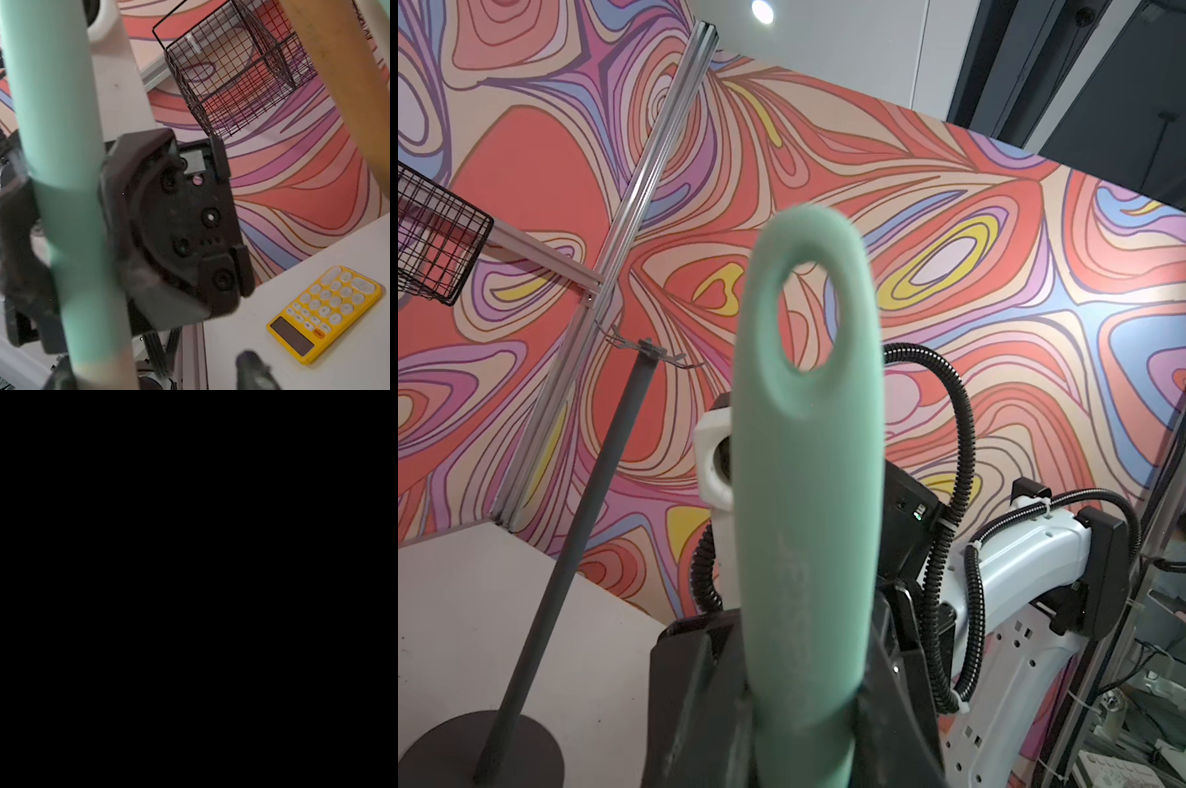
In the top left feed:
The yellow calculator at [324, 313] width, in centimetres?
7.4 cm

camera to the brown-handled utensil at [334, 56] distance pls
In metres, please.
0.137 m

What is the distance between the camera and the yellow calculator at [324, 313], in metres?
0.491 m

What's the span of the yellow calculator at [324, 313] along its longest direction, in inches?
5.5 in

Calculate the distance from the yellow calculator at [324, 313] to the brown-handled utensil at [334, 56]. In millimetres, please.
445 mm

